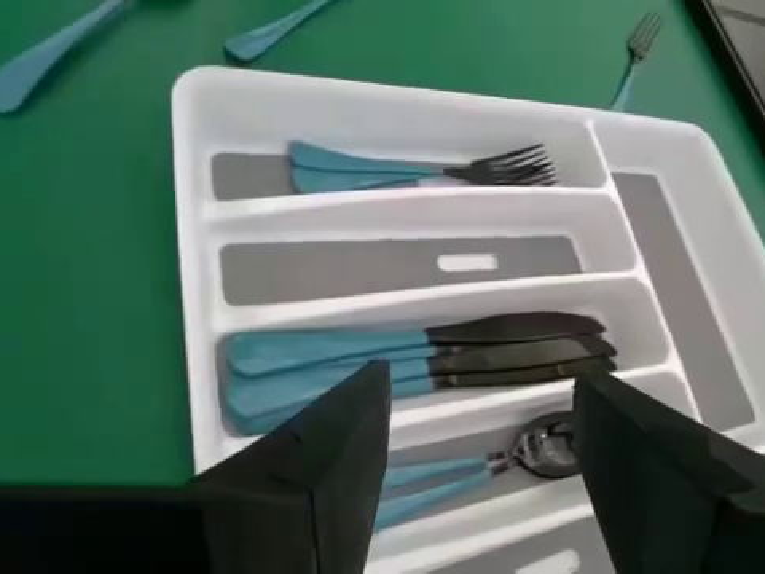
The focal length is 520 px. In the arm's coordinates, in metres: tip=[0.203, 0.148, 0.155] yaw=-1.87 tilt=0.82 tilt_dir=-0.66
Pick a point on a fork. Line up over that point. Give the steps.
Fork: at (329, 169)
Going straight down, the gripper lands at: (336, 450)
Offset right in the picture ≈ -0.015 m
Offset up in the picture ≈ 0.155 m
Picture right, in the arm's axes = (cos(yaw), sin(yaw)) = (cos(-1.87), sin(-1.87)) = (-0.295, -0.956)
Picture up, in the arm's axes = (-sin(yaw), cos(yaw)) = (0.956, -0.295)
Move = offset right * picture right + offset up * picture up = -0.015 * (-0.295, -0.956) + 0.155 * (0.956, -0.295) = (0.153, -0.031) m
New position = tip + move = (0.203, 0.148) + (0.153, -0.031) = (0.356, 0.117) m
Distance to move = sqrt(0.153^2 + (-0.031)^2) = 0.156 m
Lined up already (within 0.02 m)? 0.156 >= 0.02, so no
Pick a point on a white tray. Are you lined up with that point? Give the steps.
White tray: at (241, 110)
Going straight down, the gripper lands at: (336, 450)
Offset right in the picture ≈ -0.066 m
Offset up in the picture ≈ 0.164 m
Picture right, in the arm's axes = (cos(yaw), sin(yaw)) = (cos(-1.87), sin(-1.87)) = (-0.295, -0.956)
Picture up, in the arm's axes = (-sin(yaw), cos(yaw)) = (0.956, -0.295)
Move = offset right * picture right + offset up * picture up = -0.066 * (-0.295, -0.956) + 0.164 * (0.956, -0.295) = (0.176, 0.015) m
New position = tip + move = (0.203, 0.148) + (0.176, 0.015) = (0.379, 0.163) m
Distance to move = sqrt(0.176^2 + 0.015^2) = 0.177 m
Lined up (within 0.02 m)? 0.177 >= 0.02, so no
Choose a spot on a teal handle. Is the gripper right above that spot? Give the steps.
Teal handle: at (7, 88)
Going straight down, the gripper lands at: (336, 450)
Offset right in the picture ≈ -0.175 m
Offset up in the picture ≈ 0.164 m
Picture right, in the arm's axes = (cos(yaw), sin(yaw)) = (cos(-1.87), sin(-1.87)) = (-0.295, -0.956)
Picture up, in the arm's axes = (-sin(yaw), cos(yaw)) = (0.956, -0.295)
Move = offset right * picture right + offset up * picture up = -0.175 * (-0.295, -0.956) + 0.164 * (0.956, -0.295) = (0.208, 0.119) m
New position = tip + move = (0.203, 0.148) + (0.208, 0.119) = (0.411, 0.267) m
Distance to move = sqrt(0.208^2 + 0.119^2) = 0.240 m
Lined up (within 0.02 m)? 0.240 >= 0.02, so no
